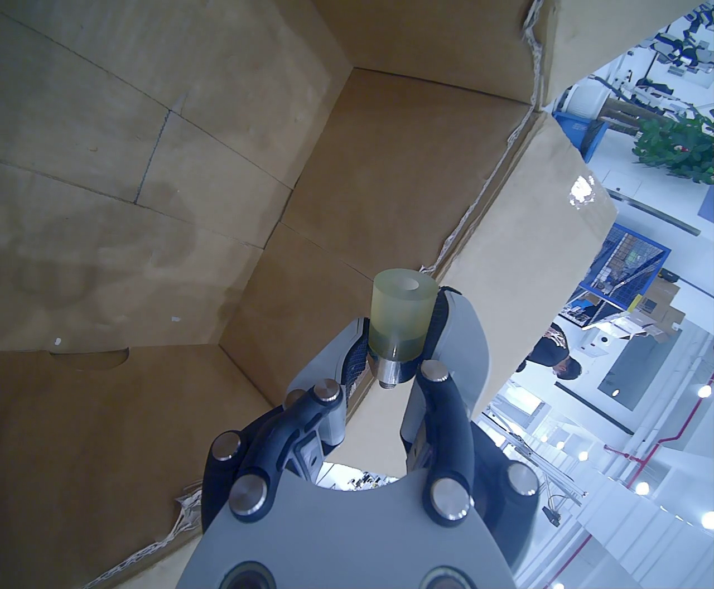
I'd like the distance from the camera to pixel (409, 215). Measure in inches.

7.6 in

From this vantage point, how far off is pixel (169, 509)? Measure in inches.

5.4 in

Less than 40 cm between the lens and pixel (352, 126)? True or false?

true

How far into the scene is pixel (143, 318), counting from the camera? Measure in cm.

21.3 cm

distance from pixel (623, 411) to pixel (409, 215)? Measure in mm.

4548 mm

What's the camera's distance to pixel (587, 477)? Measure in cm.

293.8 cm

